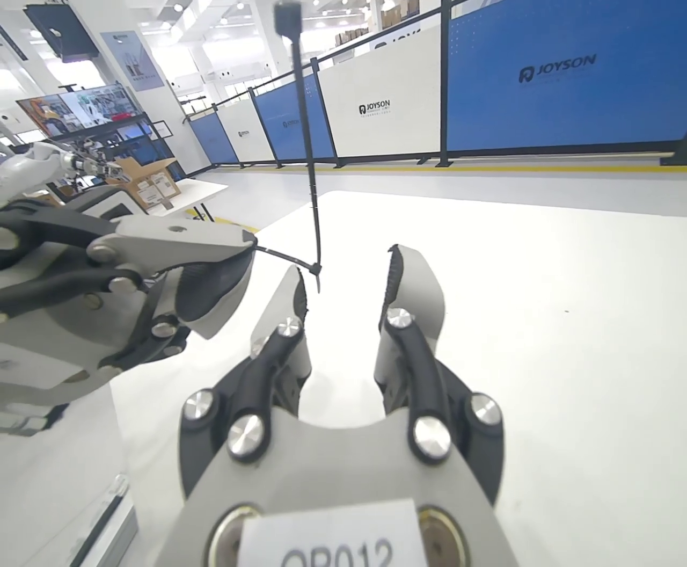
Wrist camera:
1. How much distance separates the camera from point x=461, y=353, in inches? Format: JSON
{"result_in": 9.2}
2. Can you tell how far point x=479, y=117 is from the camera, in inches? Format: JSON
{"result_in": 76.2}
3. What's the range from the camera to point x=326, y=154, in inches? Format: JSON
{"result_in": 122.0}
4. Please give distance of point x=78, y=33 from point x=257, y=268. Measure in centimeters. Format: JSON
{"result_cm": 543.4}
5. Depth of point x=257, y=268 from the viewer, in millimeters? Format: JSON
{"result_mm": 435}
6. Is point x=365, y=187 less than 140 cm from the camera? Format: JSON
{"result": false}
